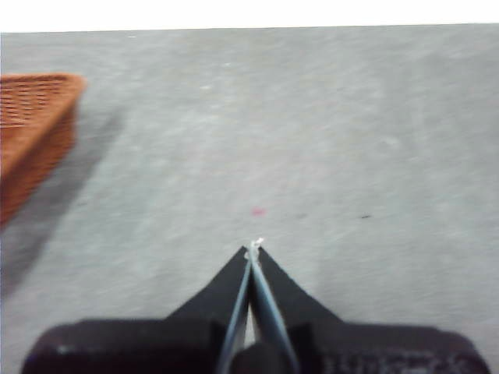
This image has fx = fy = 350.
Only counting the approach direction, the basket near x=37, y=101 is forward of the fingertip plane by 11.0 inches.
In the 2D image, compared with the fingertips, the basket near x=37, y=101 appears higher.
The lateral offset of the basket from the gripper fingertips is 9.4 inches left.
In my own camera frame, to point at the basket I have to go up.
